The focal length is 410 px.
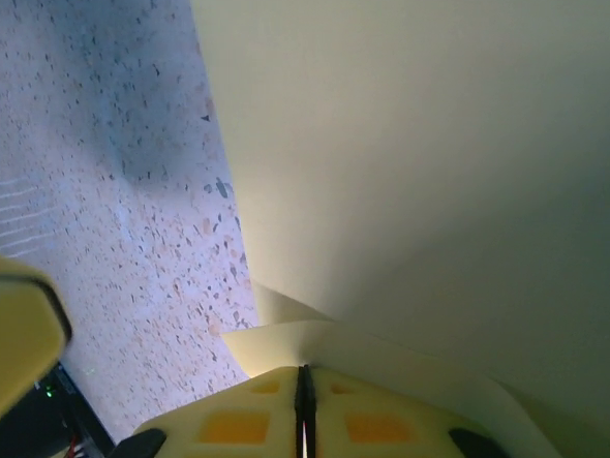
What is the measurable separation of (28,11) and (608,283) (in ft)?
0.63

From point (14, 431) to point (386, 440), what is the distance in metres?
0.41

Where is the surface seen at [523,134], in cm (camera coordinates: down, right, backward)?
(-1.1, 2.5, -4.7)

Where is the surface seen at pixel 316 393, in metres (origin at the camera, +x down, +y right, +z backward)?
(0.031, 0.002, -0.075)

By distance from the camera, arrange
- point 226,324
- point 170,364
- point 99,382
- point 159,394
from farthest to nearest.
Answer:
1. point 99,382
2. point 159,394
3. point 170,364
4. point 226,324

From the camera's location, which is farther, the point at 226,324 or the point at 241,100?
the point at 226,324

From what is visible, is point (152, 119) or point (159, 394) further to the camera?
point (159, 394)

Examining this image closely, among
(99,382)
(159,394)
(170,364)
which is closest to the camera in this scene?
(170,364)

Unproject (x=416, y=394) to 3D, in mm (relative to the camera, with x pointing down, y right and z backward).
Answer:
(30, 20, -72)

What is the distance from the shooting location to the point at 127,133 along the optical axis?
121mm

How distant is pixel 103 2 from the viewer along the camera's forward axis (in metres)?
0.11

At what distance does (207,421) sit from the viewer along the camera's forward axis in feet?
0.22

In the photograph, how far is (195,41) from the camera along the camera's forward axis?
0.09m

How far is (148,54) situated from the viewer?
0.10 metres

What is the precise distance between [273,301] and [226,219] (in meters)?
0.02

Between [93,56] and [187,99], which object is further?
[93,56]

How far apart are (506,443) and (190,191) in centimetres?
8.6

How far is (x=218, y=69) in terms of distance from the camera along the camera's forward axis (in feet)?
0.27

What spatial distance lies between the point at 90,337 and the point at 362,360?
0.23 m

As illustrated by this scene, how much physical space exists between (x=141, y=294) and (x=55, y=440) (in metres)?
0.30

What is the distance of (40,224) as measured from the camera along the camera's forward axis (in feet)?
0.82

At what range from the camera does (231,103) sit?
0.272 feet

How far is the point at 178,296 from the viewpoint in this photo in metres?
0.13
